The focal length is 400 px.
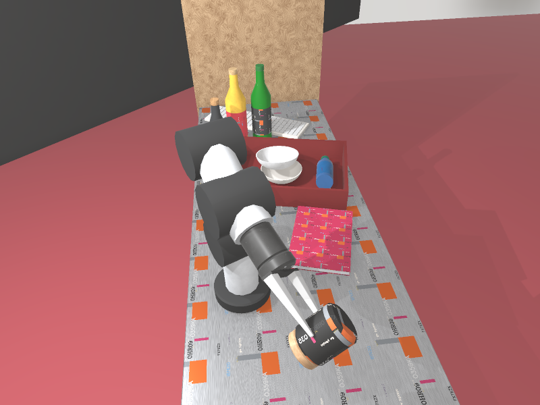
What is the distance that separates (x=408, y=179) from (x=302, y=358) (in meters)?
2.250

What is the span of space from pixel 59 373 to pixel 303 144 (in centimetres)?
138.3

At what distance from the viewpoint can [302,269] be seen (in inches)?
42.10

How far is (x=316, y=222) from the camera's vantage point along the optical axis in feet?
3.913

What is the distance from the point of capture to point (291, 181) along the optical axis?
1.374 meters

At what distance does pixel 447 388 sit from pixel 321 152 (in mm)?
881

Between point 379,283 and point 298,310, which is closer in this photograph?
point 298,310

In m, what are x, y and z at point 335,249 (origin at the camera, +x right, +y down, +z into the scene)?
(0.182, 0.130, 1.105)

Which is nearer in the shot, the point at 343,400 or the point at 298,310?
the point at 298,310

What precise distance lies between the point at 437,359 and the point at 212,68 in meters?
1.410

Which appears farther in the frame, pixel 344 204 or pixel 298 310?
pixel 344 204

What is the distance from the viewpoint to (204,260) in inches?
43.43

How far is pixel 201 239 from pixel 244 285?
277mm

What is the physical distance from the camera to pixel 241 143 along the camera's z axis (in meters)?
0.821

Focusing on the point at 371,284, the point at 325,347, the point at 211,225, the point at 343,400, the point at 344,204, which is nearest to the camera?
the point at 325,347

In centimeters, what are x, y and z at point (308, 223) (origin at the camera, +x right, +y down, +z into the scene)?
(11.3, 6.3, 118.9)

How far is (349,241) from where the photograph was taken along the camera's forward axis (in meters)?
1.128

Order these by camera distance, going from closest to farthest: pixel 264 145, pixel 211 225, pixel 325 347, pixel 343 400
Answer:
1. pixel 325 347
2. pixel 211 225
3. pixel 343 400
4. pixel 264 145

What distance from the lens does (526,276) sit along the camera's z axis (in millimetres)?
2014

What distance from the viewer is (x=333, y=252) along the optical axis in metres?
1.097

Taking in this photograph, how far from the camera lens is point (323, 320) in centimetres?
63.6

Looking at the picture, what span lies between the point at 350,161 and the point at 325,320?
232.3 centimetres

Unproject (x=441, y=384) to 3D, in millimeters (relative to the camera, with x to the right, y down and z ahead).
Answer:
(353, 374, 822)
